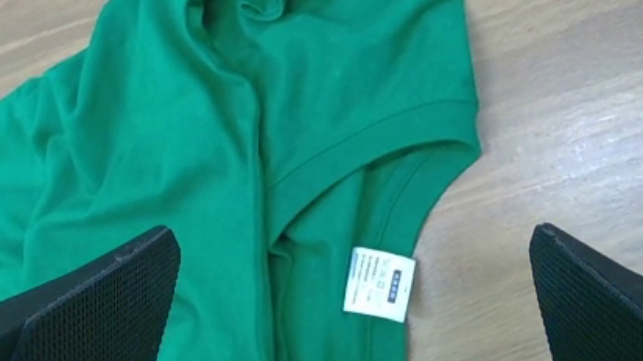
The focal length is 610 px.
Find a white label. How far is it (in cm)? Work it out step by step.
Position in the image: (379, 283)
Endpoints: (372, 315), (385, 252)
Span in the image = √((385 - 372)² + (315 - 252)²) = 64 px
Actual span ≈ 2.9 cm
Depth = focal length · actual span / span in the image = 610 · 2.9 / 64 = 27.6 cm
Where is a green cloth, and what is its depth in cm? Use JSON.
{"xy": [268, 100], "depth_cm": 30.7}
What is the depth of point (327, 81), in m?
0.303
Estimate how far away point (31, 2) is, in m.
0.373
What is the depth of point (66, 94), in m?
0.325
